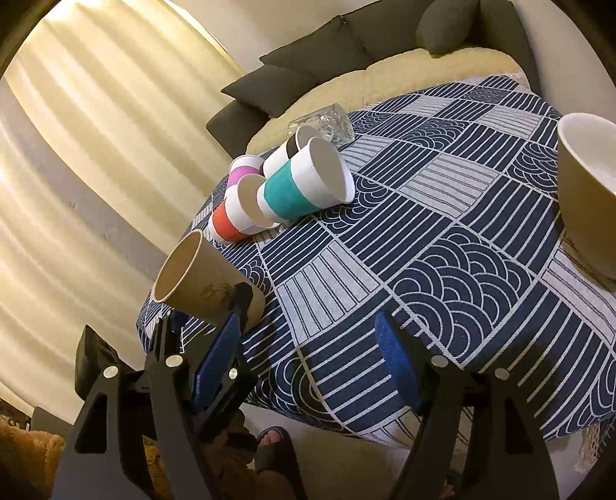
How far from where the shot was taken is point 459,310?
0.113m

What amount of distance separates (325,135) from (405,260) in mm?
228

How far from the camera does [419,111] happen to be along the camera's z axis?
0.280 metres

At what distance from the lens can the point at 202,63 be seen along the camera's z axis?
3.402 feet

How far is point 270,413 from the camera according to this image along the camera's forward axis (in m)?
0.573

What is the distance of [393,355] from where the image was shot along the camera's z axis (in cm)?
8.8

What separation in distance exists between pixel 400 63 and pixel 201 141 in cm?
105.4

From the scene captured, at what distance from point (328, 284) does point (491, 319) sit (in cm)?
12.4

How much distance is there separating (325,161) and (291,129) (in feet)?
0.505

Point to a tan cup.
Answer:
(585,192)

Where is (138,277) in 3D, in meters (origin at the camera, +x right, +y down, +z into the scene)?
(-0.683, 0.093, 0.787)

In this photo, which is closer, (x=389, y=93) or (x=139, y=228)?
(x=389, y=93)

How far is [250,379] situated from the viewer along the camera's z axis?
0.440ft

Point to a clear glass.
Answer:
(327, 121)

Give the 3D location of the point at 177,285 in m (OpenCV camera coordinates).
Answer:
(-0.088, 0.021, 0.146)

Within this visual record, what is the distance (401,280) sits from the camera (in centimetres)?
14.9

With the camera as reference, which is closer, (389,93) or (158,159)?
(389,93)

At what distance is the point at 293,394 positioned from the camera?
0.137m
